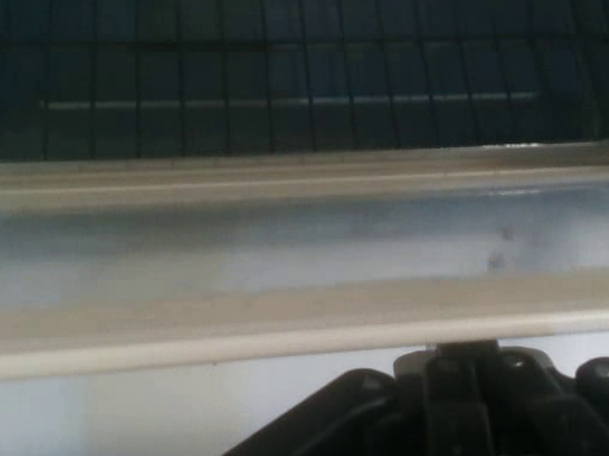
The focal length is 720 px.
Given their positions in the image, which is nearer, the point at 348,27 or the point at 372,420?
the point at 372,420

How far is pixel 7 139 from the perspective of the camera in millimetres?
408

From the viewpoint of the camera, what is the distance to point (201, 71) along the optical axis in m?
0.438

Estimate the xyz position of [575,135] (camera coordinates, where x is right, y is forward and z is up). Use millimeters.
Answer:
(168, 443, 57)

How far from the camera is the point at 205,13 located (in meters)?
0.451

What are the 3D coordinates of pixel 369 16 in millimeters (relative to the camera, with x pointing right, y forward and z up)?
(42, 465, 138)

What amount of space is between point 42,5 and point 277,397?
0.894ft

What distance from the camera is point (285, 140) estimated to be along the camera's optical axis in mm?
428

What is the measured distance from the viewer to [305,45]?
0.452 m

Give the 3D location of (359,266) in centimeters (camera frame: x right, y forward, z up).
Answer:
(3.1, 41.1, -2.2)

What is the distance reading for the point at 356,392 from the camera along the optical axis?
12.9 centimetres

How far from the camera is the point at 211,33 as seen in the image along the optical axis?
0.447m

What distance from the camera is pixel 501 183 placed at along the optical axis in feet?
1.391

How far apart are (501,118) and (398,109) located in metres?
0.066

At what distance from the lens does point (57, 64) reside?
0.429 meters

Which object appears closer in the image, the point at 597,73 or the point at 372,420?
the point at 372,420

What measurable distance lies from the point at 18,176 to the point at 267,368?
0.547ft

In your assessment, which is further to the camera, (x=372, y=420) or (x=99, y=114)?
(x=99, y=114)

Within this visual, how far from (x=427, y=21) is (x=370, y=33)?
0.130ft

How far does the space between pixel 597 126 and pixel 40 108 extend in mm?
334

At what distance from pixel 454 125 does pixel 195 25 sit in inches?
6.77
